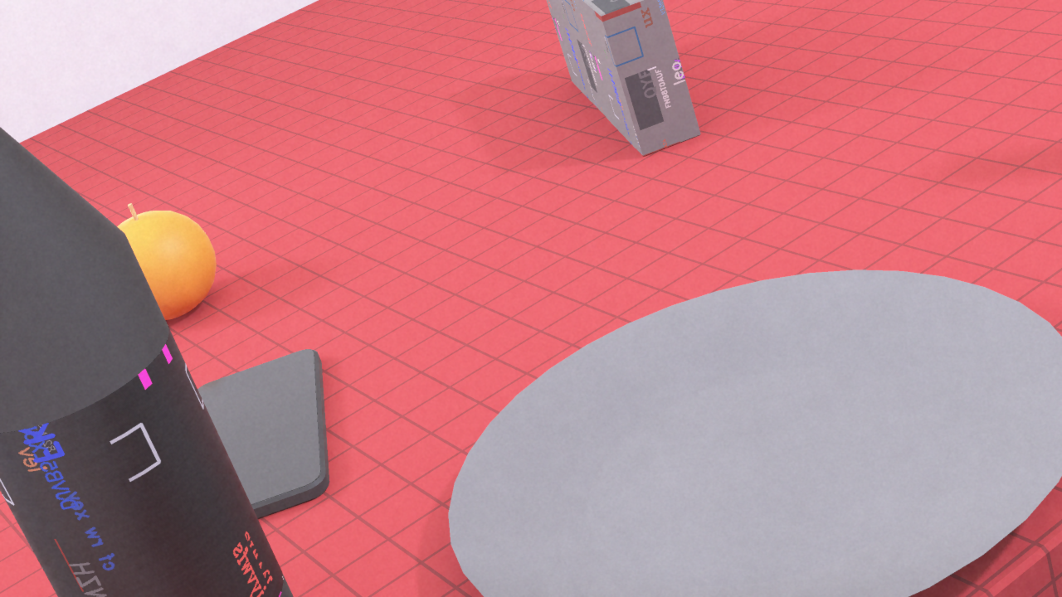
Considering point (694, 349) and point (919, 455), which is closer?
point (919, 455)

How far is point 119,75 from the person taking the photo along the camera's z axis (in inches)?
58.26

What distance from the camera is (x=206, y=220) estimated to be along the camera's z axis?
111.5 cm

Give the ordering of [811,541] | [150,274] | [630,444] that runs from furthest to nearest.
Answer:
[150,274], [630,444], [811,541]

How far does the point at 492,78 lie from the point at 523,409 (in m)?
0.527

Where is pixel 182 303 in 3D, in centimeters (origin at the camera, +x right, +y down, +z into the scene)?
(-20.5, 0.3, 95.5)

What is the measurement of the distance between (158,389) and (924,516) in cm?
27.4

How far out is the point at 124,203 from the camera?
1.202m

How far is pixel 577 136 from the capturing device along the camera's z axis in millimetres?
1040

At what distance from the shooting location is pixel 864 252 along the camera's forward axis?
78.6cm

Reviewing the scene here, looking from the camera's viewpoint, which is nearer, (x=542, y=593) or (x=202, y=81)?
(x=542, y=593)

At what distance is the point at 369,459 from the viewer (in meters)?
0.756

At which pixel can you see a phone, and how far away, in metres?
(274, 429), 0.793 metres

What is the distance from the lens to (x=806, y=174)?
88.5cm

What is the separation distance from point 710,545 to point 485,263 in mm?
332

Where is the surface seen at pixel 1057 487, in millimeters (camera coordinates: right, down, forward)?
(190, 68, 586)

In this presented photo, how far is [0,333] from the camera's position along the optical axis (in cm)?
51.7

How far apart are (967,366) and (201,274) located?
1.574 feet
